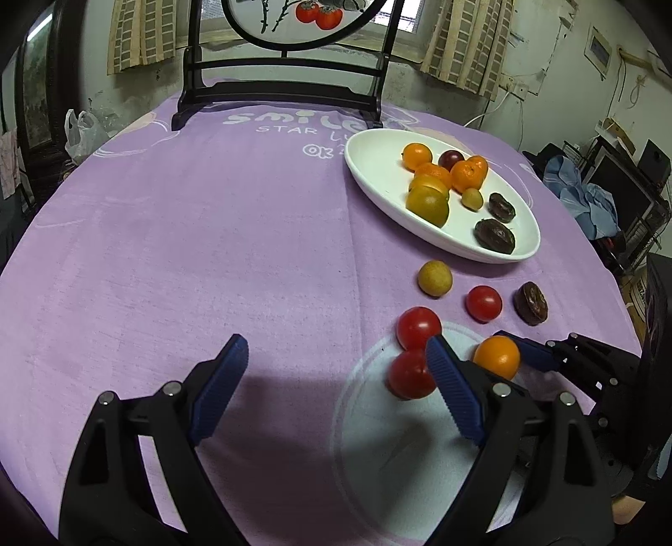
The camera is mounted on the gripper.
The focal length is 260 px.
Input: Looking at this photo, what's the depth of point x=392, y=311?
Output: ~0.174 m
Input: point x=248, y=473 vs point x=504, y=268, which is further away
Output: Point x=504, y=268
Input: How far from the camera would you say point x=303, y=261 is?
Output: ~0.188 m
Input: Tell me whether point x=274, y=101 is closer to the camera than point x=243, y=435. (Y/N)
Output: N
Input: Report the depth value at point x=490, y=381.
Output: ~0.075 m
